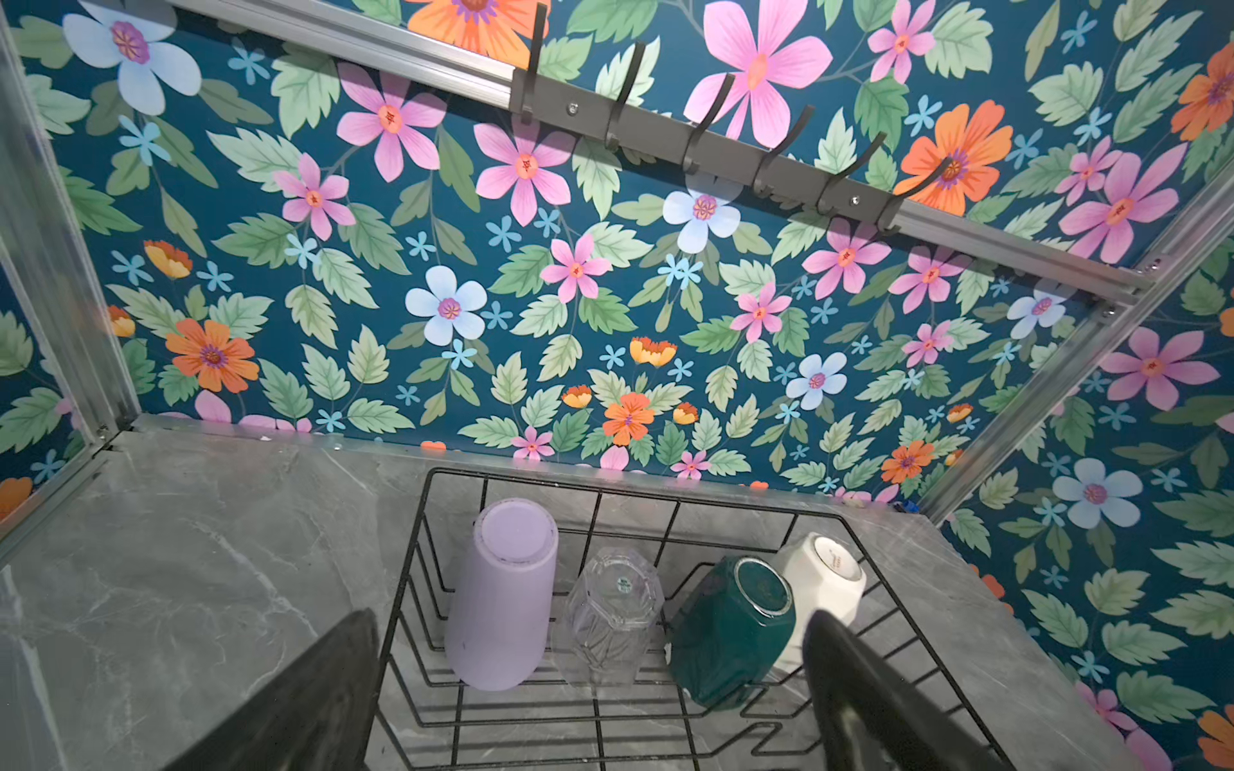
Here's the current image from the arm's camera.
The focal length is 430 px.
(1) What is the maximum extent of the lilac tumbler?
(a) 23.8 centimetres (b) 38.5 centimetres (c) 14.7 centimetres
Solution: (c) 14.7 centimetres
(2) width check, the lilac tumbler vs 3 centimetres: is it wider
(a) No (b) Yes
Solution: (b) Yes
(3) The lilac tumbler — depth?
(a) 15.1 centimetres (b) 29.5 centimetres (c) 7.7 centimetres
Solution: (b) 29.5 centimetres
